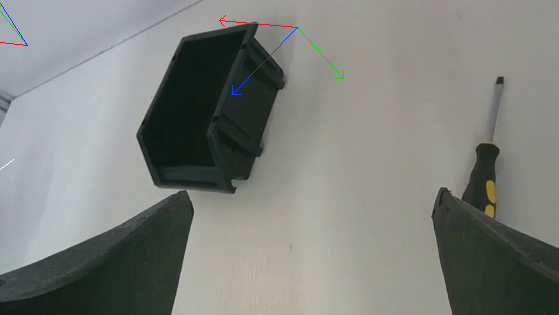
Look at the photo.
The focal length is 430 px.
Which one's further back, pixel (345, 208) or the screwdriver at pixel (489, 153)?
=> pixel (345, 208)
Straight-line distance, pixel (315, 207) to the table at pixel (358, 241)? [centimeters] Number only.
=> 5.6
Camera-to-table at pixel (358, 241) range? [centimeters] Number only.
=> 34.9
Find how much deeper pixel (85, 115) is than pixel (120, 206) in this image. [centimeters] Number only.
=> 15.7
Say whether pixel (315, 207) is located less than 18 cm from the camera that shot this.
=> no
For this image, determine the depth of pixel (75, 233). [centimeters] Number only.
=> 59.3
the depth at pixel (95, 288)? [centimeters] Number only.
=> 8.7
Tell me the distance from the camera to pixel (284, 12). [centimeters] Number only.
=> 53.7
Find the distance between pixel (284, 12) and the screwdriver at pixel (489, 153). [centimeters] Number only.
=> 32.8
